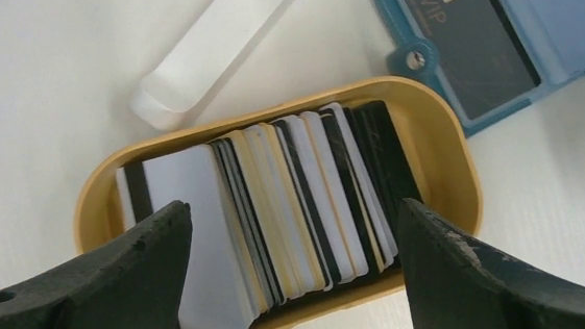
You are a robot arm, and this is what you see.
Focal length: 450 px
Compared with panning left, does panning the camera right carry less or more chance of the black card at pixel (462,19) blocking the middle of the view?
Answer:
more
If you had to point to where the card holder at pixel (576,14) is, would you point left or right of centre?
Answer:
right
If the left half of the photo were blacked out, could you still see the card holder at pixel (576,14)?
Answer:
yes
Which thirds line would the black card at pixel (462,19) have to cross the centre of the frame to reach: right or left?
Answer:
left
